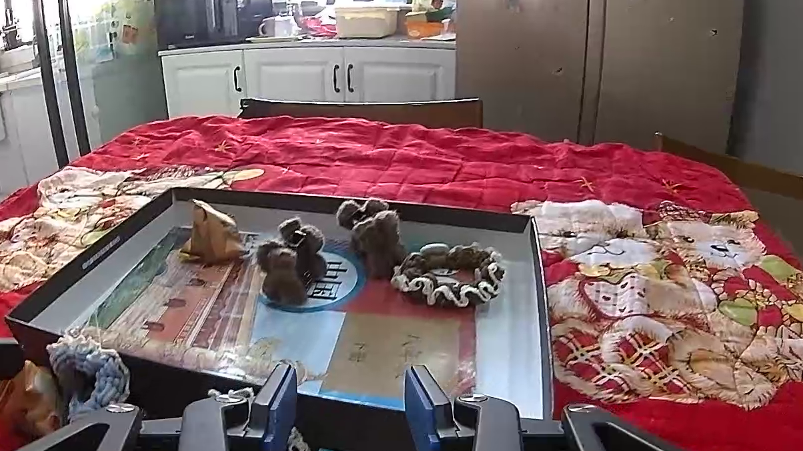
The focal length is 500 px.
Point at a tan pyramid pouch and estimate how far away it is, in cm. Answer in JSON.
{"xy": [212, 236], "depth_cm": 36.6}
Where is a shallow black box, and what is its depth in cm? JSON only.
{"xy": [539, 303], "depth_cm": 28.2}
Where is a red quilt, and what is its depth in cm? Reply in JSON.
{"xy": [689, 436], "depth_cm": 21.1}
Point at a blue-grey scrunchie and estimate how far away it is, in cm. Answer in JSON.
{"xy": [89, 363], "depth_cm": 22.6}
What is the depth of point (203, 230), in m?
0.365
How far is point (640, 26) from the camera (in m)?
1.155
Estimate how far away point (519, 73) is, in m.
1.346
